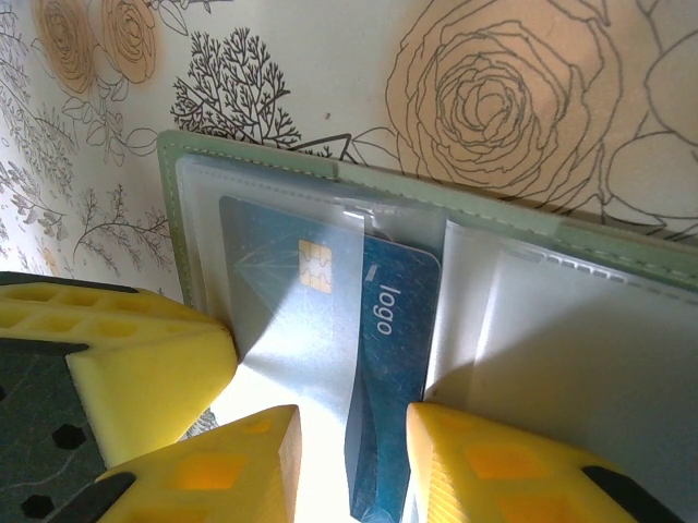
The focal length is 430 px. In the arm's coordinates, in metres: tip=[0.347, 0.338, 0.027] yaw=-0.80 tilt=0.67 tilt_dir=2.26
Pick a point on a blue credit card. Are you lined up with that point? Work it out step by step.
Blue credit card: pixel (400, 275)
Going straight down, the gripper lands at: (373, 408)
Offset right in the picture ≈ 0.007 m
Offset up in the picture ≈ 0.035 m
Picture right, in the arm's axes = (cos(yaw), sin(yaw)) = (cos(-0.80), sin(-0.80)) = (0.697, -0.717)
Picture up, in the arm's axes = (-sin(yaw), cos(yaw)) = (0.717, 0.697)
Move = offset right × picture right + offset up × picture up = 0.007 × (0.697, -0.717) + 0.035 × (0.717, 0.697) = (0.030, 0.019) m
New position = tip + move = (0.347, 0.338) + (0.030, 0.019) = (0.377, 0.357) m
Distance to move = √(0.030² + 0.019²) = 0.036 m
Lined up (within 0.02 m)? 0.036 ≥ 0.02, so no
